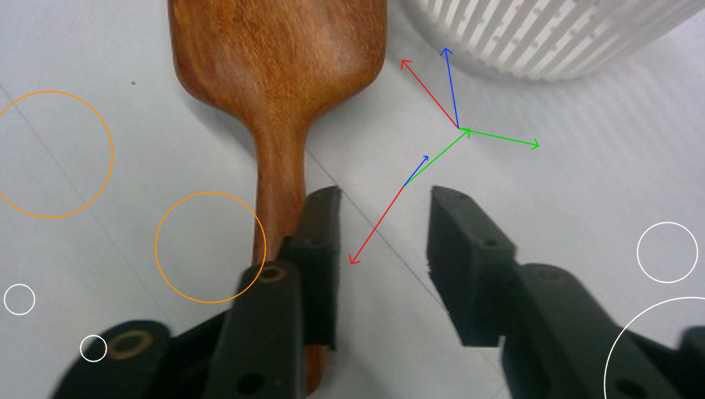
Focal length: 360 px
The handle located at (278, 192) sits 13.0 centimeters from the camera.
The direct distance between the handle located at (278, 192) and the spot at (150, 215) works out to 7.1 centimeters.
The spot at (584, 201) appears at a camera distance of 15.2 centimeters.
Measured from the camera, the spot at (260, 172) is 13.3 centimeters away.
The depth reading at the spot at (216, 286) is 15.5 centimeters.
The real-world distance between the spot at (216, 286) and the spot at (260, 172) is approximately 5.8 centimeters.
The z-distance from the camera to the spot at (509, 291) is 7.0 centimeters.
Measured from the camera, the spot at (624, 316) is 14.5 centimeters away.
